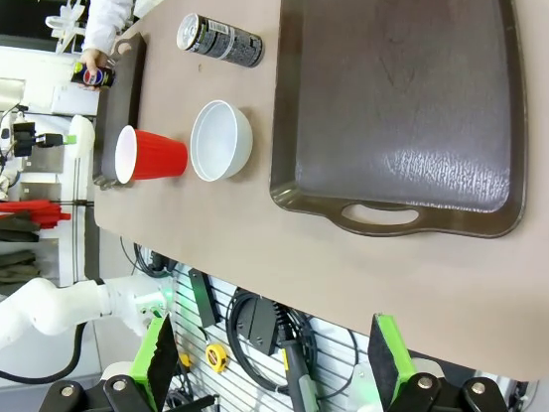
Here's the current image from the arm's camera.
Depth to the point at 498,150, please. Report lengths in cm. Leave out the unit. 26.9
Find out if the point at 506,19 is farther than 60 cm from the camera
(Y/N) N
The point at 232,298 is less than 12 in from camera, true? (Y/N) N
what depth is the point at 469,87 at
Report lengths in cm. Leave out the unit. 28.5
